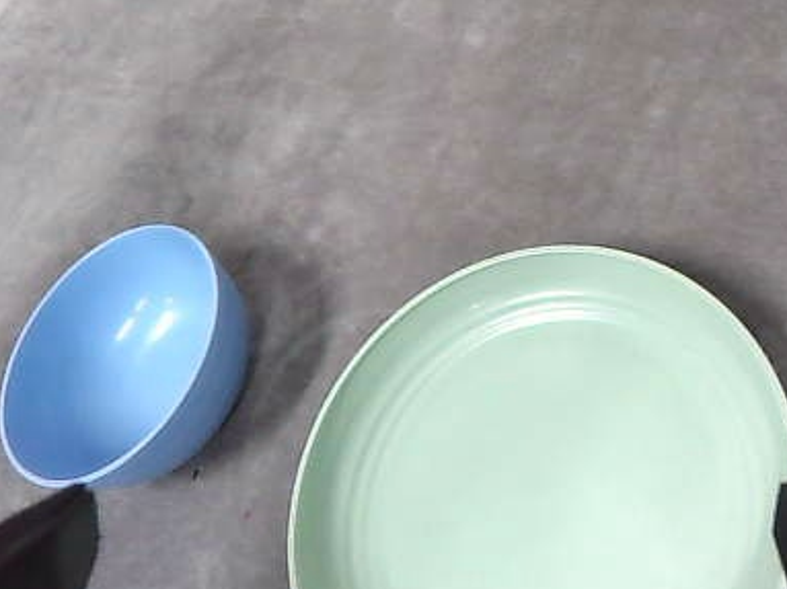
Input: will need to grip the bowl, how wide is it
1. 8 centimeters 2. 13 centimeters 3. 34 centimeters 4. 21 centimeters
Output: 2
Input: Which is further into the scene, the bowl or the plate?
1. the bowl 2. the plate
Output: 1
